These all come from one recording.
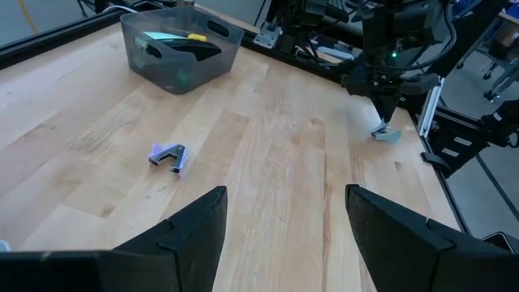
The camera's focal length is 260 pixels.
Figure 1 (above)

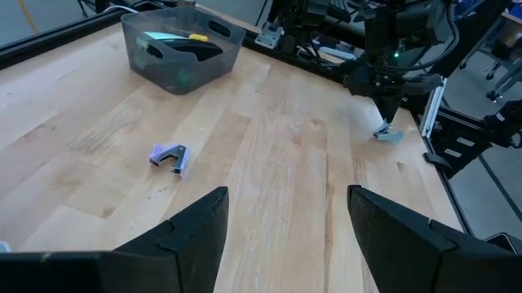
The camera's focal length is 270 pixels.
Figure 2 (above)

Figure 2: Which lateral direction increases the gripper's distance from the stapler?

right

